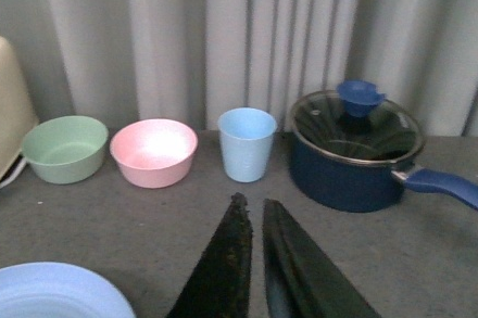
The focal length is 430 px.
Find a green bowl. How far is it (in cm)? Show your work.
Position in the image: (63, 149)
Opposite edges: (22, 150), (104, 150)
Size in pixels = 104 − 22 = 82 px
True size ≈ 11.2 cm
Depth = focal length × true size ÷ size in pixels = 430 × 11.2 ÷ 82 = 58.7 cm
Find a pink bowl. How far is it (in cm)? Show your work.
Position in the image: (152, 151)
Opposite edges: (111, 153), (193, 153)
Size in pixels = 193 − 111 = 82 px
True size ≈ 11.2 cm
Depth = focal length × true size ÷ size in pixels = 430 × 11.2 ÷ 82 = 58.7 cm
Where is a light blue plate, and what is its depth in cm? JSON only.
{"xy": [32, 316], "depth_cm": 40.5}
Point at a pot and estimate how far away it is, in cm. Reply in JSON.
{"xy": [357, 142], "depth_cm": 52.6}
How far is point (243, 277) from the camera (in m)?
0.07
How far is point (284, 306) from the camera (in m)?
0.08
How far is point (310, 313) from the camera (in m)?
0.07
